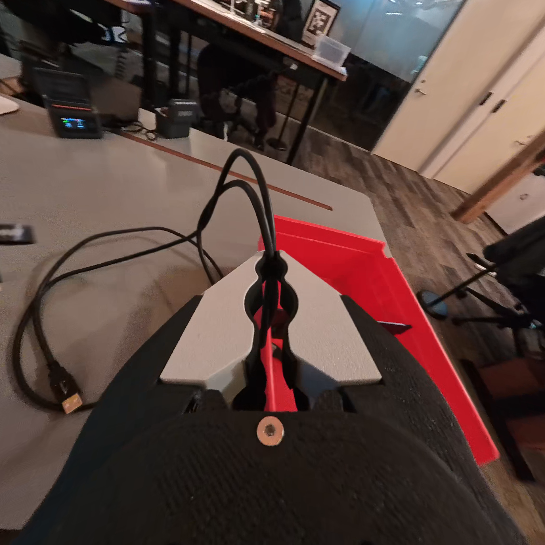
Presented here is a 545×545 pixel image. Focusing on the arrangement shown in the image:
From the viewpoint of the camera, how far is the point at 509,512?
96.3cm

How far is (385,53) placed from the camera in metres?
2.893

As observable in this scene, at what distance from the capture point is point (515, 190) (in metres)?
3.339

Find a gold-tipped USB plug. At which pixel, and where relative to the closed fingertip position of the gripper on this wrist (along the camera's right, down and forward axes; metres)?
(69, 398), offset (-0.184, 0.128, 0.055)

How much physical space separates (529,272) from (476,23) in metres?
3.274

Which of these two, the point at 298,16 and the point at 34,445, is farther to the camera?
the point at 298,16

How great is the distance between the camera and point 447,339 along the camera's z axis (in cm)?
151.5

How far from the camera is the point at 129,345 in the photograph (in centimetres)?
25.8

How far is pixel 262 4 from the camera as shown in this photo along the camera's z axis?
1413mm

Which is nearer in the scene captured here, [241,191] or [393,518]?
[393,518]

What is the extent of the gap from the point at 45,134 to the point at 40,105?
0.773ft

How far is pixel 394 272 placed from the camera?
1.132 feet

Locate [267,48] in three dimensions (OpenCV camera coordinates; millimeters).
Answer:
(-28, -1337, 1367)

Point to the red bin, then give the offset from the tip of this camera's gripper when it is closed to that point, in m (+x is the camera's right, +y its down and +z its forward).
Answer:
(354, 259), offset (0.143, -0.009, 0.247)

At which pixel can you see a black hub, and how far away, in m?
(14,233), 0.215 m

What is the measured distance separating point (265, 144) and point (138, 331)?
275.3cm

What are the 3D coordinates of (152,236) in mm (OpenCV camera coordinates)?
(-191, -57, 363)

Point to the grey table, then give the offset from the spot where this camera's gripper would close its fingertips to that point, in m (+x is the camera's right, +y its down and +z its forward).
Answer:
[118, 191], offset (-0.269, -0.127, 0.246)

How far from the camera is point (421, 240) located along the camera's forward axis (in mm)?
2330

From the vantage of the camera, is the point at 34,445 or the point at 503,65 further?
the point at 503,65

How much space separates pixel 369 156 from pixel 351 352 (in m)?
4.250
